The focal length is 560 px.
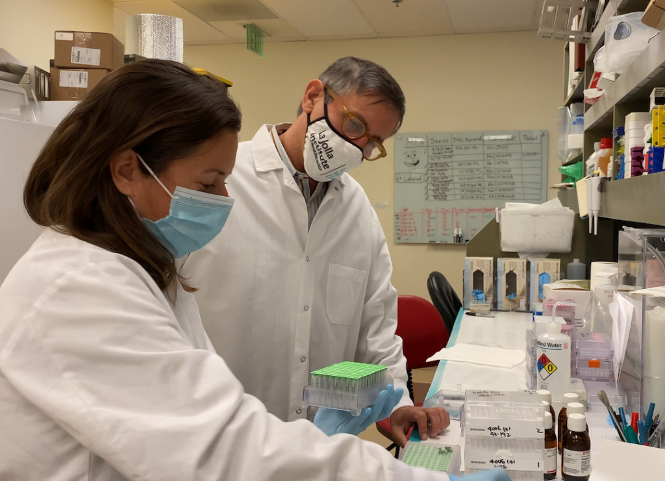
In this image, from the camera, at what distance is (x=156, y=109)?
0.82 m

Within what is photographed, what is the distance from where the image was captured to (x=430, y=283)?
3365 mm

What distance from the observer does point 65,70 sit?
10.0 feet

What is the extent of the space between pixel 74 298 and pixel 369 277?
1.14m

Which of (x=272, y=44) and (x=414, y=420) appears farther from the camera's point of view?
(x=272, y=44)

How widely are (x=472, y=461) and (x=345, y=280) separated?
0.68 metres

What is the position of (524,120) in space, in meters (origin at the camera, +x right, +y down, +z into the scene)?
(1.71, -1.07, 4.96)

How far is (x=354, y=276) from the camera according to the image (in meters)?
1.64

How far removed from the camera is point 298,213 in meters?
1.60

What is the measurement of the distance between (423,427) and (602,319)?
0.92m

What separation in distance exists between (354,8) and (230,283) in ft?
11.7

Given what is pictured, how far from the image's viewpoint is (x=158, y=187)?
0.87 m

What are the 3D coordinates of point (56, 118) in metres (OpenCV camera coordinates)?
(-1.48, -0.66, 3.00)

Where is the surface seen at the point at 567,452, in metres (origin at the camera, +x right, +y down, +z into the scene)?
(0.46, 0.41, 1.09)

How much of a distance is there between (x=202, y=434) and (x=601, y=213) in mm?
1980

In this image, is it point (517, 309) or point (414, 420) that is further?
point (517, 309)

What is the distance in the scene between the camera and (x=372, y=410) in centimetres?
117

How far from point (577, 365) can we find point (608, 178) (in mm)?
840

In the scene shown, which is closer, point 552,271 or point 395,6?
point 552,271

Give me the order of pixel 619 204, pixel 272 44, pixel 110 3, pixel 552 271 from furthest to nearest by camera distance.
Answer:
pixel 272 44
pixel 110 3
pixel 552 271
pixel 619 204

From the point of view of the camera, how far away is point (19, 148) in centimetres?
243

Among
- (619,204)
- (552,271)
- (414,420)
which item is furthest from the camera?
(552,271)

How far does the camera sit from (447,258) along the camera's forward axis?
5156 millimetres
